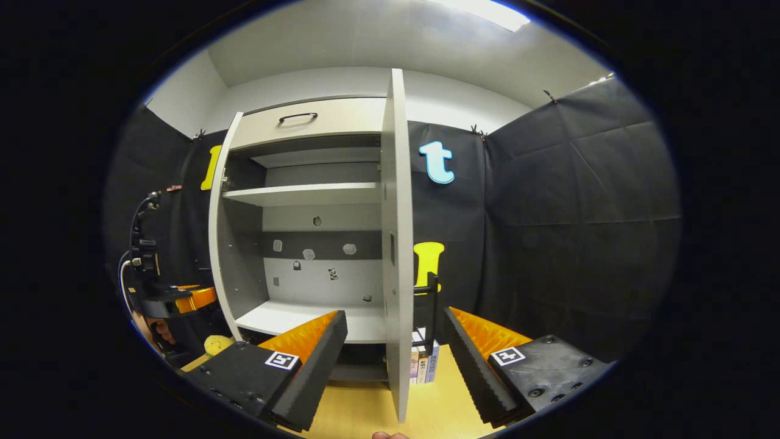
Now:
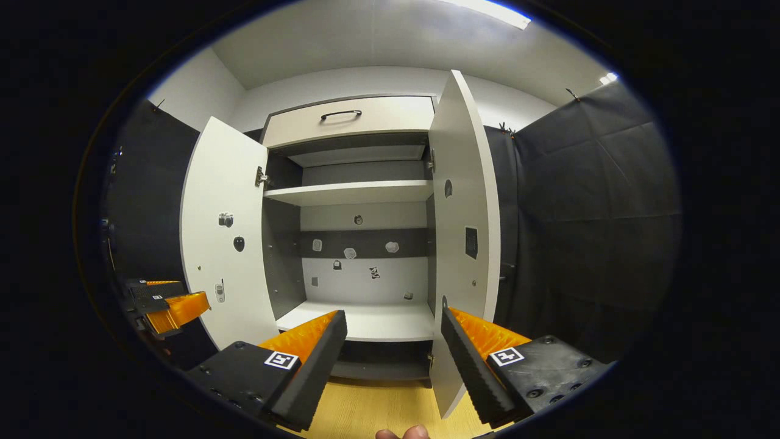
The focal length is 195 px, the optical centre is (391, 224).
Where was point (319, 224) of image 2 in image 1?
[280, 224]
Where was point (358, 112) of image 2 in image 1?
[314, 114]
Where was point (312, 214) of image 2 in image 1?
[273, 214]
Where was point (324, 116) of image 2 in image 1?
[282, 118]
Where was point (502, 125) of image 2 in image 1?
[474, 128]
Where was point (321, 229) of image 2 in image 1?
[282, 230]
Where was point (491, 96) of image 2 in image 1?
[467, 97]
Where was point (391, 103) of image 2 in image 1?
[349, 105]
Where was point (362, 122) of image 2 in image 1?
[318, 124]
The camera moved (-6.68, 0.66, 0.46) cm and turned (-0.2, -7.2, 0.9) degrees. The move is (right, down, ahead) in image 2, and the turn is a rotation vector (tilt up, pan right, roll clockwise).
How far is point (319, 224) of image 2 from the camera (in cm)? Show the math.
Match in image 1: (280, 224)
Lens distortion: too large to triangulate
Estimated depth: about 71.9 cm
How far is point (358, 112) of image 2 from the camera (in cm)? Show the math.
Match in image 1: (314, 114)
Lens distortion: too large to triangulate
Estimated depth: about 43.6 cm
